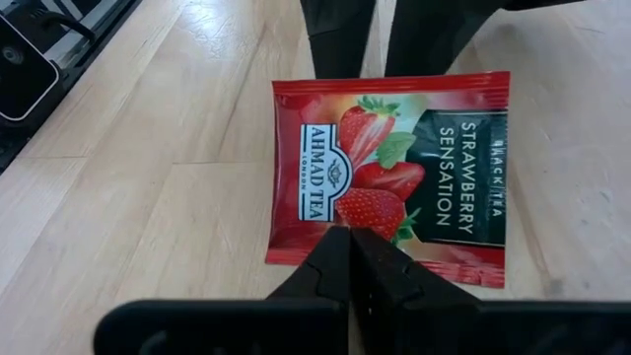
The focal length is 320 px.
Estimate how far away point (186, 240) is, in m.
0.117
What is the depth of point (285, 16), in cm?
19.0
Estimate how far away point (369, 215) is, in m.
0.104
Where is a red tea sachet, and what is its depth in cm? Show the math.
Position in the image: (391, 177)
Edge pixels: (276, 170), (505, 179)
Size in the image = √((505 − 276)² + (179 − 170)²) = 229 px
Real size ≈ 7.2 cm
Distance = focal length × real size / size in the image = 320 × 7.2 / 229 = 10.1 cm
